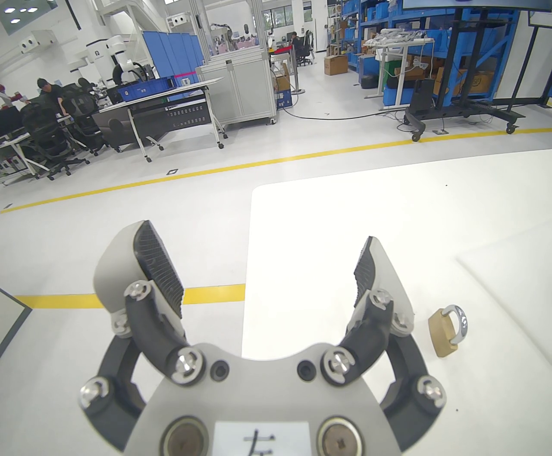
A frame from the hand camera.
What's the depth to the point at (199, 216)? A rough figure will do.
The distance between the lens and the point at (199, 216) is 6 ft.
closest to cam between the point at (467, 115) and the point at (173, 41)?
In the depth comparison of the point at (467, 115) and the point at (173, 41), the closer one is the point at (467, 115).
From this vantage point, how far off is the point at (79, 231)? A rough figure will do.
In this image, the depth of the point at (79, 231) is roughly 6 ft.
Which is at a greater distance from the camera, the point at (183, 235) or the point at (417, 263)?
Between the point at (417, 263) and the point at (183, 235), the one that lies farther from the camera is the point at (183, 235).
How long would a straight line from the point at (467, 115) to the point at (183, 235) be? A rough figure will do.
In the real scene, the point at (467, 115) and the point at (183, 235) are separated by 10 ft, point to point.
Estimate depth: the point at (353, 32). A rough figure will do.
The point at (353, 32) sits 16 ft from the camera.
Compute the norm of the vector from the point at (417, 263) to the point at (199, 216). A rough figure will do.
The Euclidean distance from the point at (417, 263) to the point at (199, 216) measures 5 ft.
